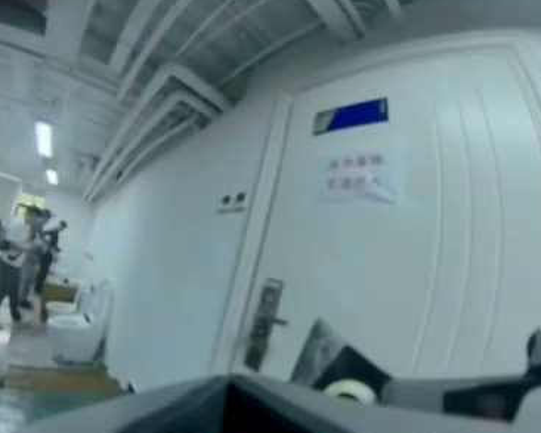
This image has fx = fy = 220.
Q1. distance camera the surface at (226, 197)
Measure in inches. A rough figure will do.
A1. 46 inches

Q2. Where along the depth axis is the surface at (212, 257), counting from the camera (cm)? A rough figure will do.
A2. 105 centimeters

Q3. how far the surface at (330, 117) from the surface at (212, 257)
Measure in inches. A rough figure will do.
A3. 32 inches

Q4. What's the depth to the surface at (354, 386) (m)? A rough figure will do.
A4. 0.14 meters

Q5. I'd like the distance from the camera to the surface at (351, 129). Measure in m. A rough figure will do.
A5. 0.80 meters

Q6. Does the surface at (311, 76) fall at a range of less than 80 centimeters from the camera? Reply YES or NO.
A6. NO

